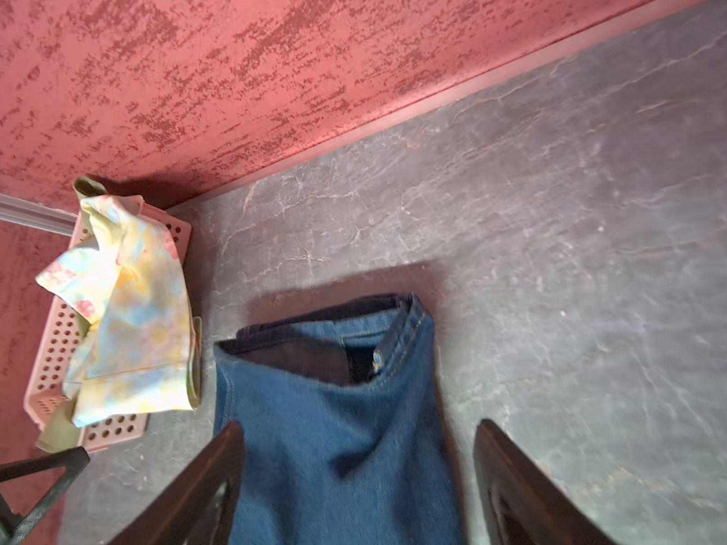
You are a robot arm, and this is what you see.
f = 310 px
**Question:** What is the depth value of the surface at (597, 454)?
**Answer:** Around 20.4cm.

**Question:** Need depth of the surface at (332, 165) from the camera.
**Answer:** Approximately 36.6cm.

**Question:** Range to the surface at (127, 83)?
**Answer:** It's roughly 30.3cm from the lens.

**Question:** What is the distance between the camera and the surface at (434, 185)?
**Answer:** About 29.4cm from the camera.

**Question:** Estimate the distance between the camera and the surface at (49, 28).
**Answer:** It's about 24.7cm away.

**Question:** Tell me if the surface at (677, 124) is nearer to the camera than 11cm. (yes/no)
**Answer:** No

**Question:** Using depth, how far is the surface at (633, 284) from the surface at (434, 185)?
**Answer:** Around 16.4cm, point to point.

